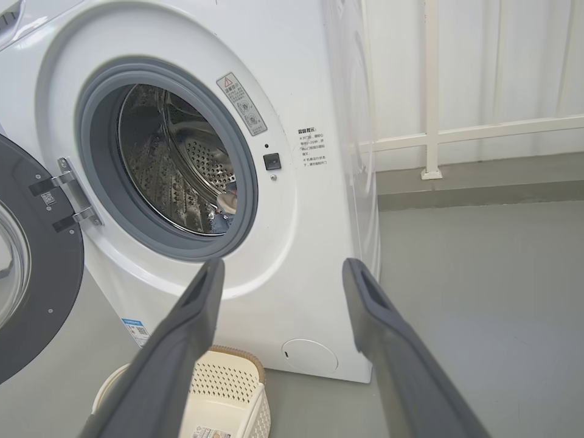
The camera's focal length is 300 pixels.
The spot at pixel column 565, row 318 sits 60.9 centimeters from the camera.
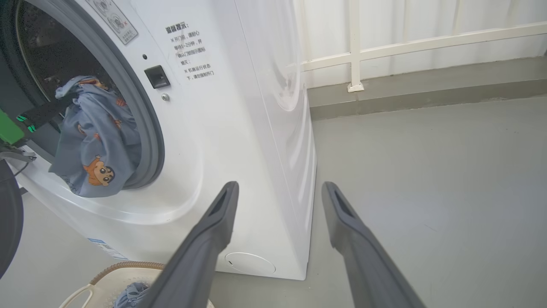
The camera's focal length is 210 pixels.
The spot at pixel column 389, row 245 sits 46.3 centimeters from the camera.
